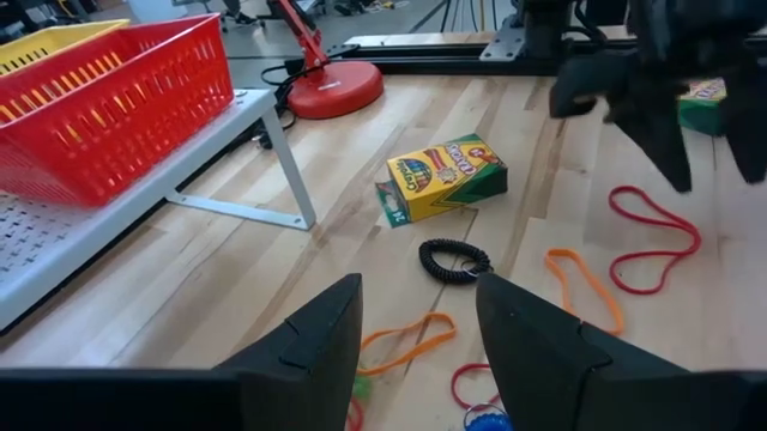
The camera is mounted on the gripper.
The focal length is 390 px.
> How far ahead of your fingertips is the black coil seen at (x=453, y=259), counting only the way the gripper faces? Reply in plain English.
In the gripper's forward direction, the gap from the tips to the black coil seen at (x=453, y=259) measures 18.9 cm.
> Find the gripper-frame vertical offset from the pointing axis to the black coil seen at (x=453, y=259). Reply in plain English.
In the gripper's frame, the vertical correction needed to align with the black coil seen at (x=453, y=259) is 8.3 cm down.
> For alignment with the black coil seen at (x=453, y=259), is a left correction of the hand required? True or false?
false
